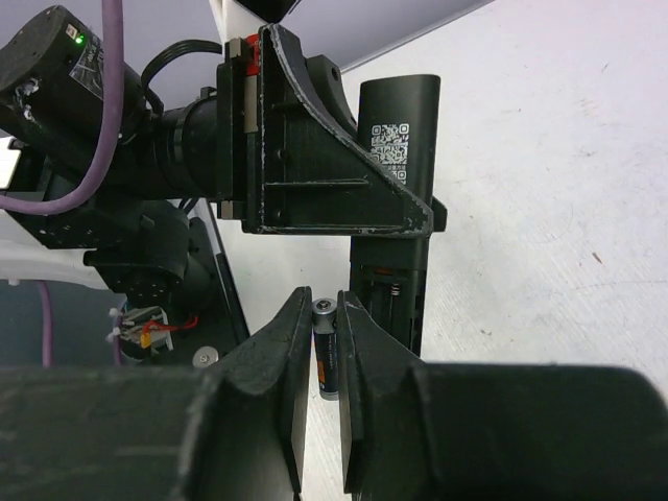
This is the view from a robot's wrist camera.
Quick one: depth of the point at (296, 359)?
3.6 inches

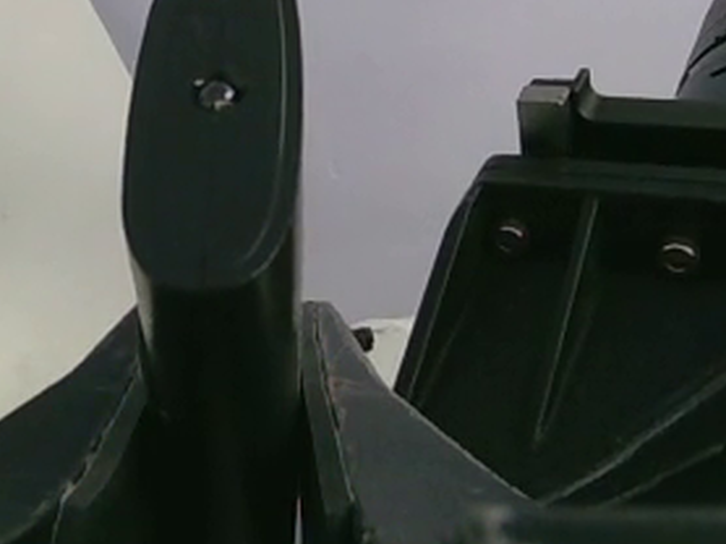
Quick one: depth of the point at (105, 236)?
26.4 inches

